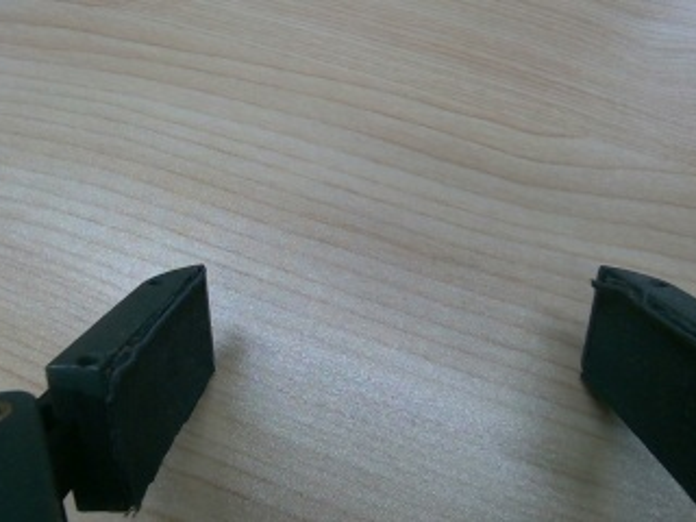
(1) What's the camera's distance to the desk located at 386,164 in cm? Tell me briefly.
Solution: Looks like 12.6 centimeters.
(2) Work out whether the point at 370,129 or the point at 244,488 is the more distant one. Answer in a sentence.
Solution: The point at 370,129 sits farther back.
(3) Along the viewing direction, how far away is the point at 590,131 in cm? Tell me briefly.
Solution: About 13.0 centimeters.
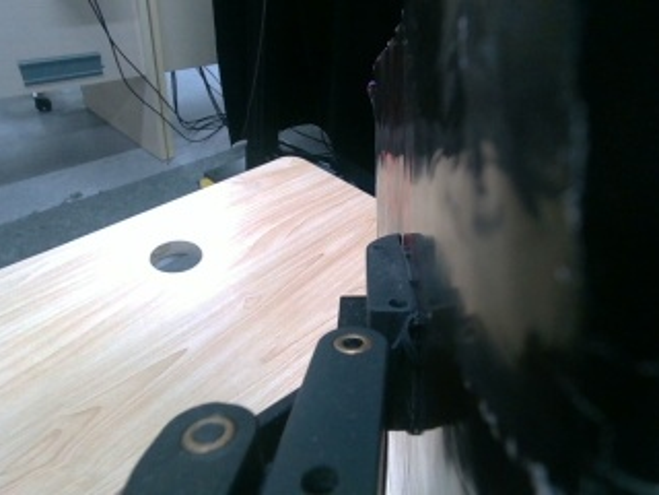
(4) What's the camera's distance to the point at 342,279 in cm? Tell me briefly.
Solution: Looks like 46.1 centimeters.
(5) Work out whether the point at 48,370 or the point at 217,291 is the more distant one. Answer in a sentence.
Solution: The point at 217,291 sits farther back.
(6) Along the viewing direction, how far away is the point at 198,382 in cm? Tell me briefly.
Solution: About 35.6 centimeters.
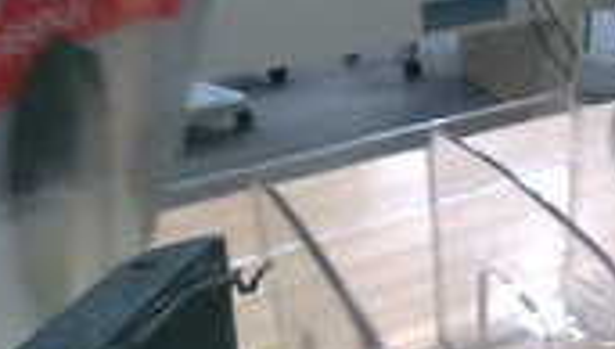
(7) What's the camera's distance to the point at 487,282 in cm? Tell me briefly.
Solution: Looks like 32.1 centimeters.
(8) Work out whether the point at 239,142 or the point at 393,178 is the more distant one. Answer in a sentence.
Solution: The point at 239,142 sits farther back.
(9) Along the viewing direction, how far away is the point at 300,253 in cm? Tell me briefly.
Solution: About 26.6 centimeters.
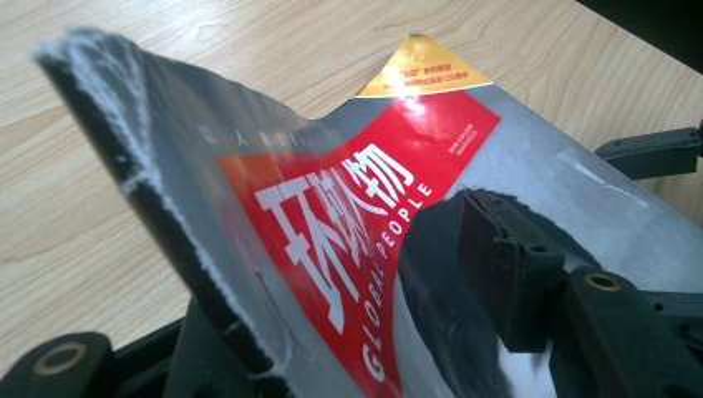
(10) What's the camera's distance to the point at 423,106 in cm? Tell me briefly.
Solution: Looks like 18.4 centimeters.
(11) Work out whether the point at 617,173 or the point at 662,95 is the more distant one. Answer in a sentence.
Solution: The point at 662,95 sits farther back.
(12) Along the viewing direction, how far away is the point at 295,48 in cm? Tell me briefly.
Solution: About 19.9 centimeters.
